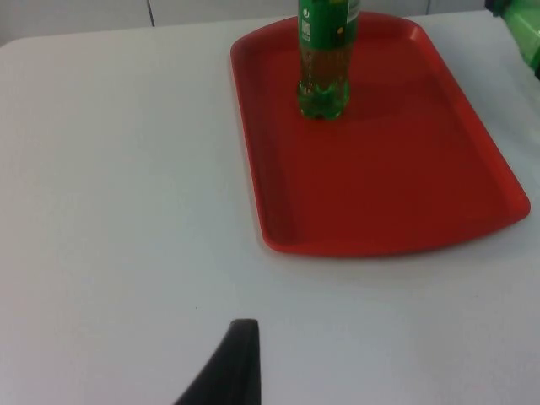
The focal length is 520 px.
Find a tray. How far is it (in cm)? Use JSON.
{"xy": [379, 186], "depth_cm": 52.2}
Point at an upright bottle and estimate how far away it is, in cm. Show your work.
Location: (326, 56)
Edge pixels: (300, 59), (350, 59)
Apparent size = 350 - 300 = 50 px
True size ~ 5.1 cm
Distance = focal length * true size / apparent size = 520 * 5.1 / 50 = 53.0 cm
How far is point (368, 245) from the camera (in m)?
0.467
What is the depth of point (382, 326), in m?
0.427
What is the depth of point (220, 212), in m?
0.507
